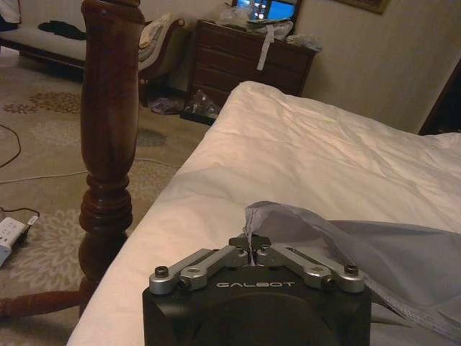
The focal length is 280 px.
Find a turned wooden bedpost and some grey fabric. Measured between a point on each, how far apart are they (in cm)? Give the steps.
Turned wooden bedpost: at (114, 21), depth ≈ 41.8 cm
Grey fabric: at (410, 262), depth ≈ 26.7 cm
Difference in the image plane ≈ 46.5 cm
Depth difference = 41.8 - 26.7 = 15.1 cm
Distance = sqrt(difference in the image plane^2 + depth difference^2) = sqrt(46.5^2 + 15.1^2) = 48.9 cm
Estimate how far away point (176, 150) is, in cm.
209.9
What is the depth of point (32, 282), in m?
0.904
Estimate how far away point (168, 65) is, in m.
2.934
